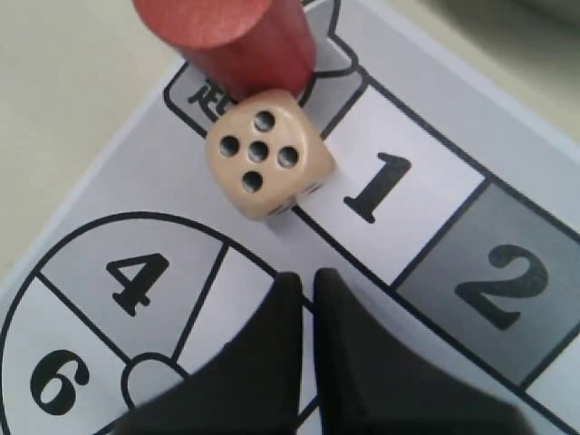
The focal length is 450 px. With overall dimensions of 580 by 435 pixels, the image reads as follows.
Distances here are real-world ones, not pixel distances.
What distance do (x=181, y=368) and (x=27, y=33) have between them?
13.0 centimetres

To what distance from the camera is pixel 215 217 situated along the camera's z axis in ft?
0.486

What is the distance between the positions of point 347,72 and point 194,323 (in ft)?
0.314

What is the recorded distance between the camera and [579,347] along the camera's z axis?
0.129 m

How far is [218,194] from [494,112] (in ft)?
0.292

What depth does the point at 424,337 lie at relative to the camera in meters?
0.136

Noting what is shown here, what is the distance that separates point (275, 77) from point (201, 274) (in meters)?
0.069

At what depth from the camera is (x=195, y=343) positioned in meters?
0.148

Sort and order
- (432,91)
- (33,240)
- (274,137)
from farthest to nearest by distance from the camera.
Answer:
(33,240)
(432,91)
(274,137)

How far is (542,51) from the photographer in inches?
5.25

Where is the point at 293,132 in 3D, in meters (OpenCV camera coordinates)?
(0.001, -0.017, 0.115)

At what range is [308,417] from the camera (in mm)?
141

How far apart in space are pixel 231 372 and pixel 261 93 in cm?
7.5

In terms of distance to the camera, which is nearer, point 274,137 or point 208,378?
point 208,378

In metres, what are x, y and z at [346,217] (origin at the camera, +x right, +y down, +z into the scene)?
(0.018, 0.005, 0.141)

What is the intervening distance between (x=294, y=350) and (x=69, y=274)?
104mm

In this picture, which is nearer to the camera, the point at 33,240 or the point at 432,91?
the point at 432,91

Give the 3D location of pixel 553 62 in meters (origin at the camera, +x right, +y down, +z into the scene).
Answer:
(0.078, -0.040, 0.133)

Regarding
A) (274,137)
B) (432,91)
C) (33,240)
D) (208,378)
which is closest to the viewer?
(208,378)

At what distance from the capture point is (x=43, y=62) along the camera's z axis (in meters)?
0.160

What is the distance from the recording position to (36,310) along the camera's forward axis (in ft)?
0.519

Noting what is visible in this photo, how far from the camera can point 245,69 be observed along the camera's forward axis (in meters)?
0.107

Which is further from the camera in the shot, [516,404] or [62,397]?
[62,397]
